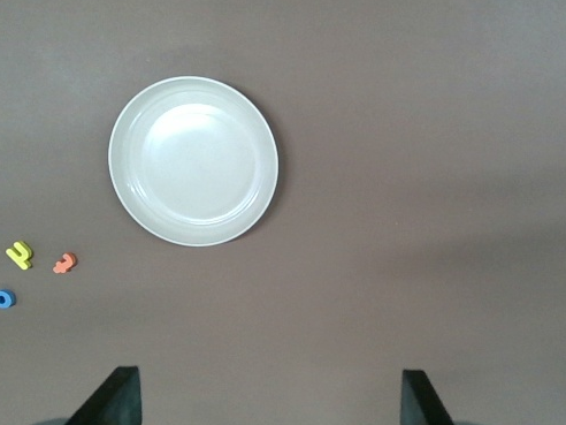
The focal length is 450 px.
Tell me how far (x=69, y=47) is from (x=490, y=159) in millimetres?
515

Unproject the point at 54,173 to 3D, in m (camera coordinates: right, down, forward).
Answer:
(-0.282, -0.048, 0.563)

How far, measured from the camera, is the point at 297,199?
0.55 m

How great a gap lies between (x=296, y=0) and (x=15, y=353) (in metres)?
0.59

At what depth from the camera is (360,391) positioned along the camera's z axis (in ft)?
2.00

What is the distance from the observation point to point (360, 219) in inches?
21.84

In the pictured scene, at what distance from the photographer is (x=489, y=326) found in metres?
0.58

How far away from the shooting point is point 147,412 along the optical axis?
63.6 cm

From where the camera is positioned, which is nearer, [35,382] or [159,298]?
[159,298]

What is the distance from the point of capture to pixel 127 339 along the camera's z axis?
611 mm

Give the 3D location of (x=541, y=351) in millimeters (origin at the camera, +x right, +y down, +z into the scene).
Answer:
(350, 189, 581)

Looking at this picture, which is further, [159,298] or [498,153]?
[159,298]

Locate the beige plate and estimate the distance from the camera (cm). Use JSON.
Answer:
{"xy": [194, 161], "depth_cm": 54.6}

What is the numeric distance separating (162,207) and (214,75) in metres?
0.17

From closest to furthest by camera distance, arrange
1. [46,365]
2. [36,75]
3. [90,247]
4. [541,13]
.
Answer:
1. [541,13]
2. [36,75]
3. [90,247]
4. [46,365]

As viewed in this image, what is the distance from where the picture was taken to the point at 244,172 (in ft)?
1.79

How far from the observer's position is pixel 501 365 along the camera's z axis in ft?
1.93

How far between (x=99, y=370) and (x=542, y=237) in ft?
2.03
